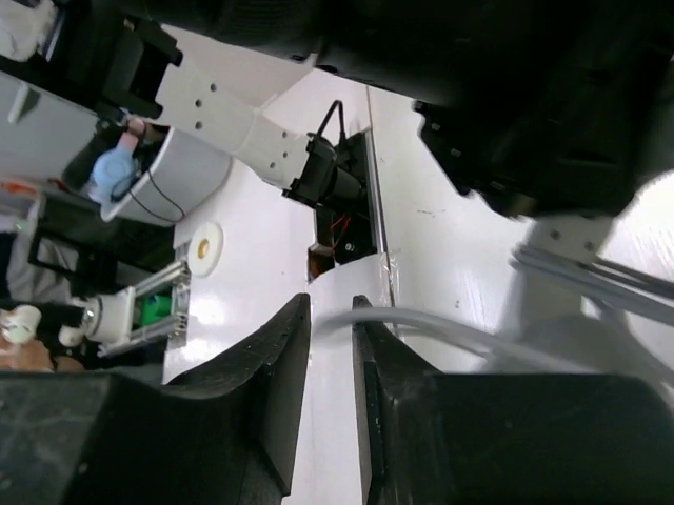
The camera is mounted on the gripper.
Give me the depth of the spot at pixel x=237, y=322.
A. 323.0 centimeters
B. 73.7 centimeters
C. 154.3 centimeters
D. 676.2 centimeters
B
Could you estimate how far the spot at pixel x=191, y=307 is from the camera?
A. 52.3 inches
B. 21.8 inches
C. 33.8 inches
C
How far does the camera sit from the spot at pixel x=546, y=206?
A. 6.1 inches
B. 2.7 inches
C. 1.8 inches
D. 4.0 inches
A
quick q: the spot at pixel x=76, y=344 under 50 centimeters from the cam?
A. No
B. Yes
A
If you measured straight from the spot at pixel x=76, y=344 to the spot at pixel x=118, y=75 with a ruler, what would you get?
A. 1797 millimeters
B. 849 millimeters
B
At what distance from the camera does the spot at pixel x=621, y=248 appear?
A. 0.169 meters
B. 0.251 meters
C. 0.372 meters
C
